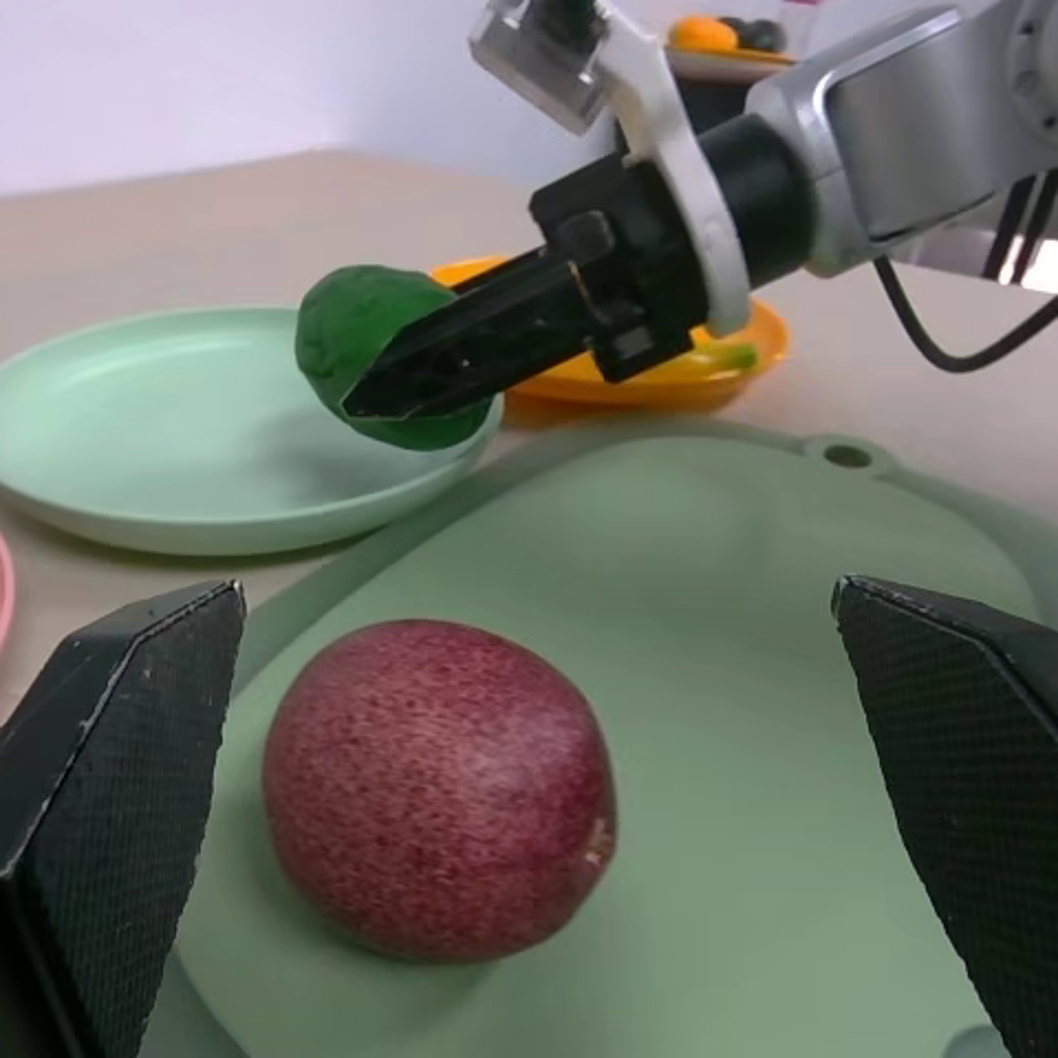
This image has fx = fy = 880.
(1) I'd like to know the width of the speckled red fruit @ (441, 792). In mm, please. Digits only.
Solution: 59
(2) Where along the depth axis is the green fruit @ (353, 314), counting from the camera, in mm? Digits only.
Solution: 272
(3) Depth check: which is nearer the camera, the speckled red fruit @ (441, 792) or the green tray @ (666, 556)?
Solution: speckled red fruit
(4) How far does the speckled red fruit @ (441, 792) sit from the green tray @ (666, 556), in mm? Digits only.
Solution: 164
